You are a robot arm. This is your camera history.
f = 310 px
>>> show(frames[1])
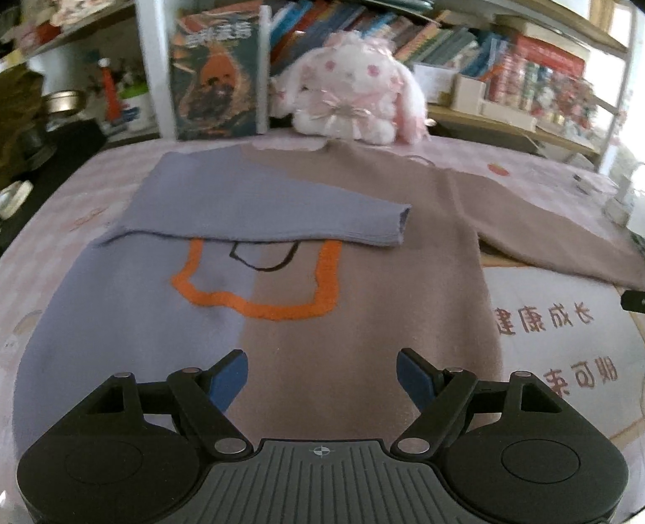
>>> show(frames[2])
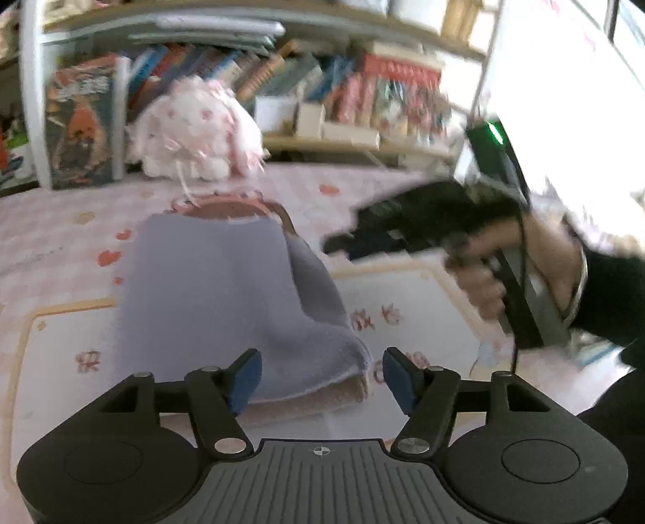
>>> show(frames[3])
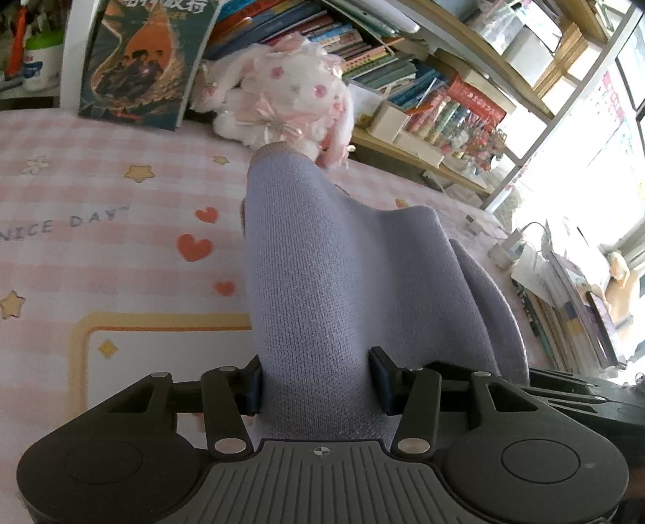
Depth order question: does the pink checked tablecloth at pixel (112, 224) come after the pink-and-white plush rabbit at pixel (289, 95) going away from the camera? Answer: nope
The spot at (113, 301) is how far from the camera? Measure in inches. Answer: 7.8 inches
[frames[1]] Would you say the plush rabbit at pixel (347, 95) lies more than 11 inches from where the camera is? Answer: yep
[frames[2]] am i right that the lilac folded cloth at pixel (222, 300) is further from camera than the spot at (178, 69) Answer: nope
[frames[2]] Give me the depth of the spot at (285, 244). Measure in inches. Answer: 11.6 inches
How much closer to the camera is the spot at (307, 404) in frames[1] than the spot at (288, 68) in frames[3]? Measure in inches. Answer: 6.8 inches
